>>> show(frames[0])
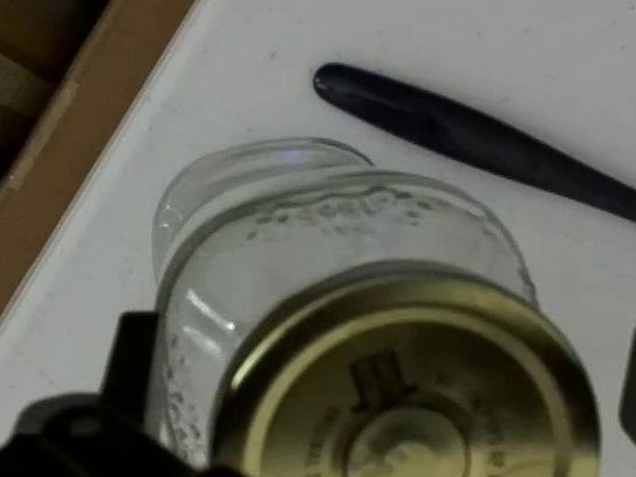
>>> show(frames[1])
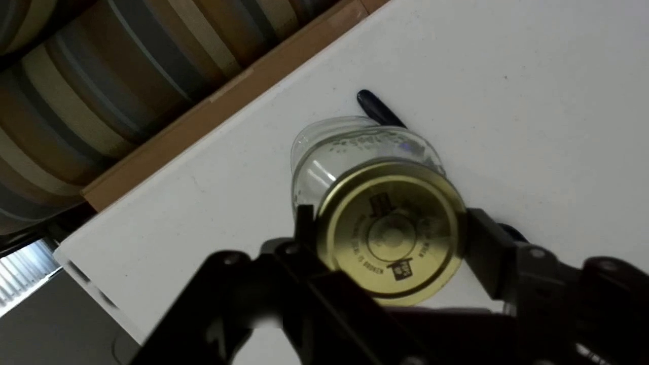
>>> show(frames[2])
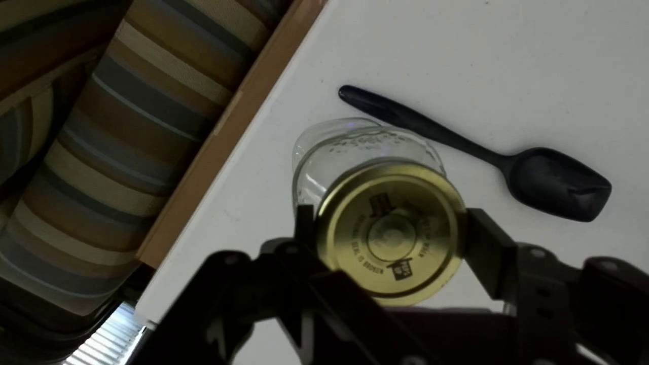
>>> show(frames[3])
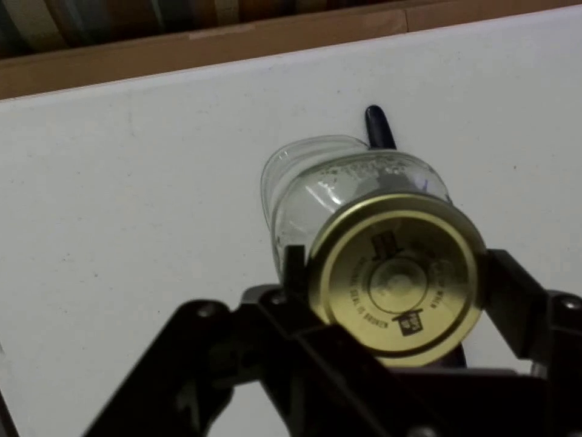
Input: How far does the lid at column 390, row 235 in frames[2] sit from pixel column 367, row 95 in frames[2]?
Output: 183 mm
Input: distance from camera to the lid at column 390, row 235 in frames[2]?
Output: Approximately 151 mm.
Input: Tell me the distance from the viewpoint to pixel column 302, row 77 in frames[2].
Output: Estimated at 312 mm.
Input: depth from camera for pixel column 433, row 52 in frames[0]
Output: I'd say 308 mm.
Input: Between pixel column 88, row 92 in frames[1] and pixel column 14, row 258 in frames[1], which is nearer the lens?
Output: Pixel column 88, row 92 in frames[1] is in front.
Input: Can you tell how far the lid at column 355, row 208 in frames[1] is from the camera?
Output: About 150 mm.
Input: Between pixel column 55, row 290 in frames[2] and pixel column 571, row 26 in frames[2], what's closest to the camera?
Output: It looks like pixel column 571, row 26 in frames[2] is nearer.
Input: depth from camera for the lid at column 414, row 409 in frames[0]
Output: The lid at column 414, row 409 in frames[0] sits about 142 mm away.
